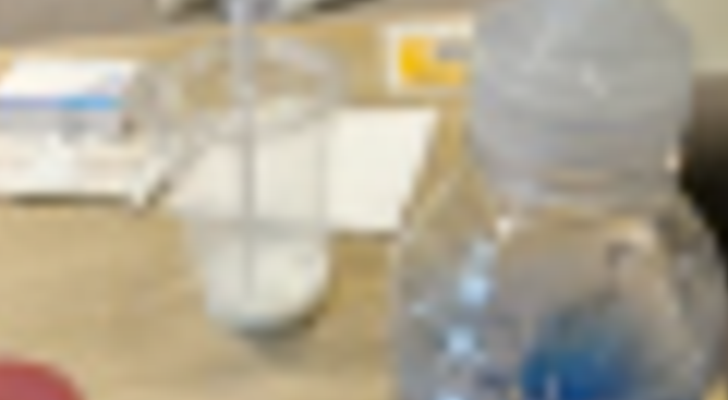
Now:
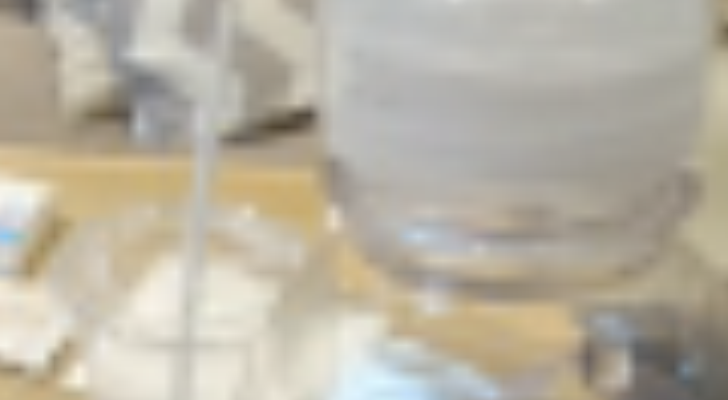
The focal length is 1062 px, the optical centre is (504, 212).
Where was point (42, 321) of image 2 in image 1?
[141, 164]
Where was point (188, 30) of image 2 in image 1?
out of view
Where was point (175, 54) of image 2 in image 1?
out of view
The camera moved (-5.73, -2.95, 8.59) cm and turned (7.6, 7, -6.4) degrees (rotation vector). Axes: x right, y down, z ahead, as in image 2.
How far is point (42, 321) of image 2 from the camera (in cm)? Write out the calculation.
In image 1: (141, 164)
Lens distortion: too large to triangulate
Depth by eye: about 46.2 cm
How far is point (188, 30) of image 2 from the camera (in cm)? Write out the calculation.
In image 1: out of view, so can't triangulate
Depth by eye: about 119.1 cm
